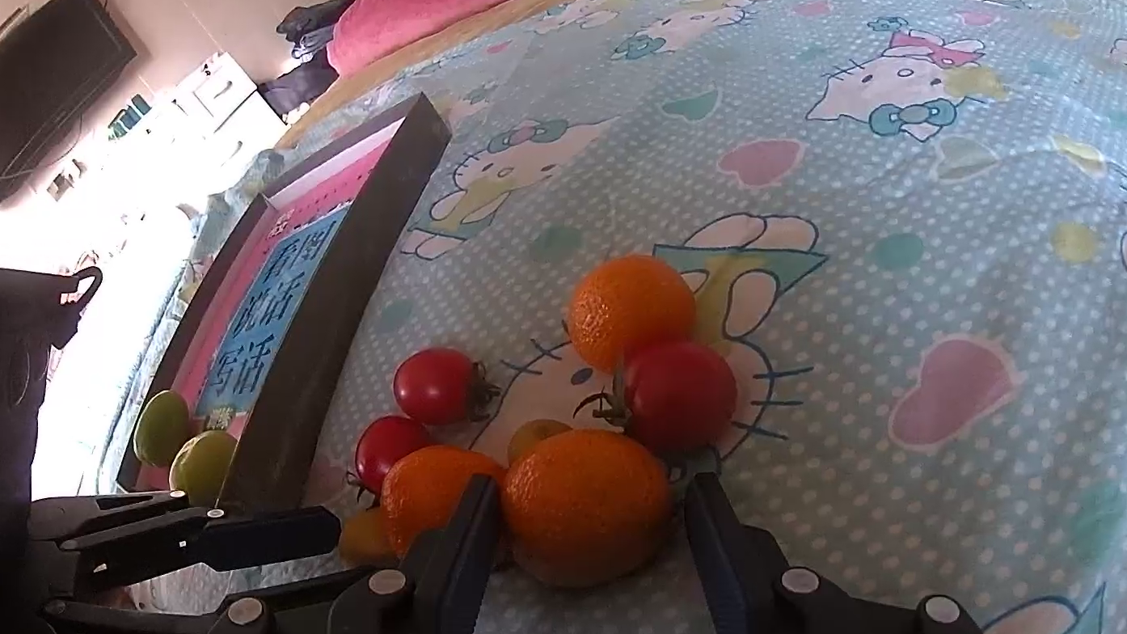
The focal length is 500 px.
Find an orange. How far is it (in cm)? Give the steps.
Pixel: (585, 501)
Opposite edges: (507, 526), (667, 486)
Apparent size = sqrt((667 - 507)**2 + (526 - 486)**2) = 165 px
Actual size ~ 3.7 cm
Distance = focal length * actual size / apparent size = 500 * 3.7 / 165 = 11.2 cm
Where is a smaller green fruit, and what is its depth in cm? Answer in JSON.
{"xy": [199, 469], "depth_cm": 15.7}
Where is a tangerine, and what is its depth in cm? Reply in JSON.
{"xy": [424, 487], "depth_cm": 12.7}
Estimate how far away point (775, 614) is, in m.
0.069
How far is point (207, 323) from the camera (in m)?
0.324
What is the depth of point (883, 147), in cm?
15.6
